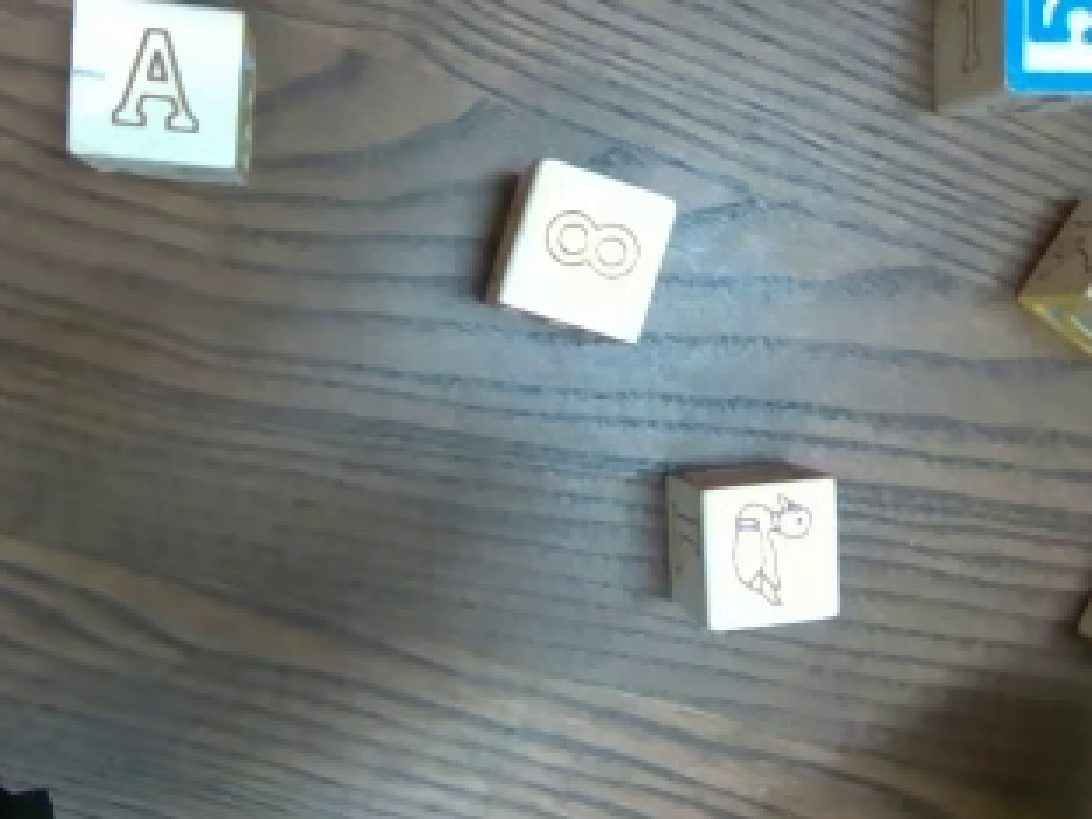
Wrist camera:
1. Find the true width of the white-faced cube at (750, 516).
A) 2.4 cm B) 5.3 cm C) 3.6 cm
C
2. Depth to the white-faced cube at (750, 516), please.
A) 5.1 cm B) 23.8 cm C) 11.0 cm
B
